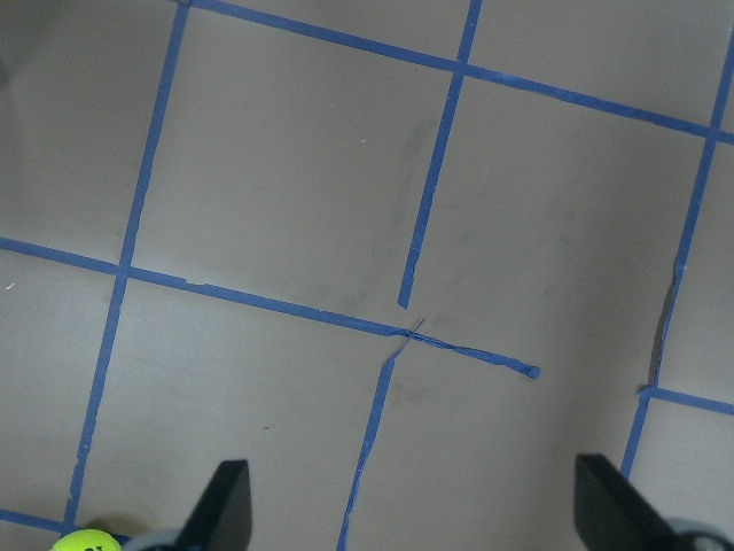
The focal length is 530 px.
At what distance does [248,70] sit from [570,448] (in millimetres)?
443

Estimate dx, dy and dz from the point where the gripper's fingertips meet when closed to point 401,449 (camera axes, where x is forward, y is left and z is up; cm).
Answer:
(32.1, -1.8, -9.8)

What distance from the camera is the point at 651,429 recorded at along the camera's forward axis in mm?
490

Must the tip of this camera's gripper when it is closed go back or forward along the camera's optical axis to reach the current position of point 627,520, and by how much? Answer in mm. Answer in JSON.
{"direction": "back", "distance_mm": 46}

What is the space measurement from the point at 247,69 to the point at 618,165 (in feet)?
1.108

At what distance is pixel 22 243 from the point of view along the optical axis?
456mm

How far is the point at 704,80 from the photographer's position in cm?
47.4

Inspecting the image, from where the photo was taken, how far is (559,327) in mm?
481

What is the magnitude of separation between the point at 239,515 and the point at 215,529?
0.068 ft

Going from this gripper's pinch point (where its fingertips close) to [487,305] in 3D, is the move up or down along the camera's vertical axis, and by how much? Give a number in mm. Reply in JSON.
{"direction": "up", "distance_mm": 32}

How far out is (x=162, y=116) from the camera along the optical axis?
45.6 centimetres

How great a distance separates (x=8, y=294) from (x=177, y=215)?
0.161 metres

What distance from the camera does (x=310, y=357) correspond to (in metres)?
0.473

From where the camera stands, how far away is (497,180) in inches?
18.56

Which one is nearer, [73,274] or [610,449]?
[73,274]

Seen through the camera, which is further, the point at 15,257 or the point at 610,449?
the point at 610,449

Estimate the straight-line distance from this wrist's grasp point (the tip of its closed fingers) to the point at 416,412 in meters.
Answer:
0.327

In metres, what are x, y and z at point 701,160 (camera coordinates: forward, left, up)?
(0.478, -0.300, 0.106)

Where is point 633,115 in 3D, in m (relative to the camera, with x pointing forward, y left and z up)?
(0.473, -0.236, 0.144)

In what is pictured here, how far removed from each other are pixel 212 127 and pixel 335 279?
16.8 centimetres

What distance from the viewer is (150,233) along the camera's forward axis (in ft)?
1.513

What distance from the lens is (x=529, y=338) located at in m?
0.481

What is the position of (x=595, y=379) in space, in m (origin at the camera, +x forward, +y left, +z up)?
(0.485, -0.207, -0.093)

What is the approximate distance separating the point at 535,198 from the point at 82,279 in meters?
0.403
